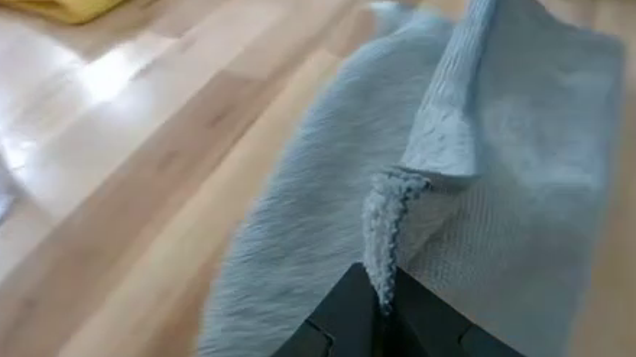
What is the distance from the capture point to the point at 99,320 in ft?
0.597

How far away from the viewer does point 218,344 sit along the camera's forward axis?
173 mm

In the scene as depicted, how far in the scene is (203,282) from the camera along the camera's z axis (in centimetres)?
19.5

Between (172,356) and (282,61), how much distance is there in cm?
20.2

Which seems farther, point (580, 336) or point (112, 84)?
point (112, 84)

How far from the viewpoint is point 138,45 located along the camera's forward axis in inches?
12.68

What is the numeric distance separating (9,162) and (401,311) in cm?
23.8

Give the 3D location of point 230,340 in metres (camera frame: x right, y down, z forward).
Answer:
(-0.032, 0.060, 0.173)

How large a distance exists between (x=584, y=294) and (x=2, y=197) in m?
0.268

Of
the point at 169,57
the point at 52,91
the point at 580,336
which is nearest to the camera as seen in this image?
the point at 580,336

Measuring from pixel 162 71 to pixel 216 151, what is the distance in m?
0.085

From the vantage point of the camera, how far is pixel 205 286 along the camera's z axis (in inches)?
7.62

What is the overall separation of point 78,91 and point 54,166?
64mm

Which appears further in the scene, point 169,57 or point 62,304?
point 169,57

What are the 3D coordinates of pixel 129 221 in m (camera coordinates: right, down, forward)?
(-0.086, 0.020, 0.216)

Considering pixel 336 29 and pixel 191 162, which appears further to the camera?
pixel 336 29

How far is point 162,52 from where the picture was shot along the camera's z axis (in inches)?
12.44

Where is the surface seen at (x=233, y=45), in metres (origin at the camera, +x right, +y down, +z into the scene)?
(-0.057, -0.090, 0.326)

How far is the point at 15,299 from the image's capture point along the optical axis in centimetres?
18.8

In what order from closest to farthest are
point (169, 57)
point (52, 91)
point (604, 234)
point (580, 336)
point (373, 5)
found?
point (580, 336), point (604, 234), point (52, 91), point (169, 57), point (373, 5)

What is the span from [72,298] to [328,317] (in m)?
0.153

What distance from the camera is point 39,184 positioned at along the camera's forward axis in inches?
9.14

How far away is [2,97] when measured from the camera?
0.279 meters
